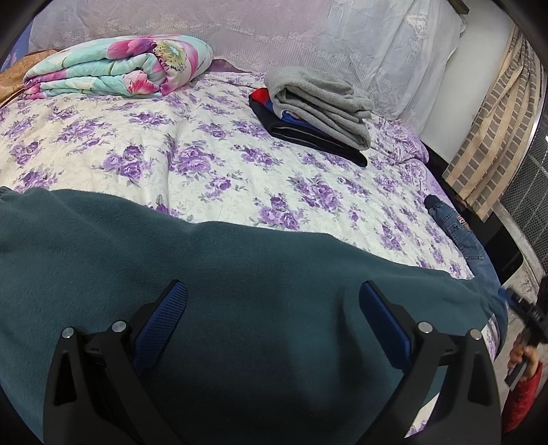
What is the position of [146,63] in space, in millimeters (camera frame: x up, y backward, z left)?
(270, -227, 212)

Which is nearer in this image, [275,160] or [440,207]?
[275,160]

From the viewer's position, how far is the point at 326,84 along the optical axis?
35.0 centimetres

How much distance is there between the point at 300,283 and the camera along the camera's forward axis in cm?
13.1

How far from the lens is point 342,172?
0.345m

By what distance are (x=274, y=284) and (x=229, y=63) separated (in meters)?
0.760

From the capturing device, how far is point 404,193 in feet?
1.434

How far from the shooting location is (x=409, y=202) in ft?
1.361

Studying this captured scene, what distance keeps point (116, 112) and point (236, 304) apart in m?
0.280

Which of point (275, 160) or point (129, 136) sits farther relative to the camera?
point (275, 160)

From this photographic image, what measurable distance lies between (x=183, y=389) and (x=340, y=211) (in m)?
0.223

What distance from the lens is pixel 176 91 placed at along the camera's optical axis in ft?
0.980

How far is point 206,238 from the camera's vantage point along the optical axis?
0.416 ft

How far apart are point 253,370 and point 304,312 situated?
0.048m

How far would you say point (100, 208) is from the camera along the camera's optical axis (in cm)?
9.2

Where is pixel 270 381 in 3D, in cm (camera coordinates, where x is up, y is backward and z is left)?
(-8.1, -8.7, 0.1)

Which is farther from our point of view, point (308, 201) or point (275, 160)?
point (275, 160)

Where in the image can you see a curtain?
(497,137)

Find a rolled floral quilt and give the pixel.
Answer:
(120,68)
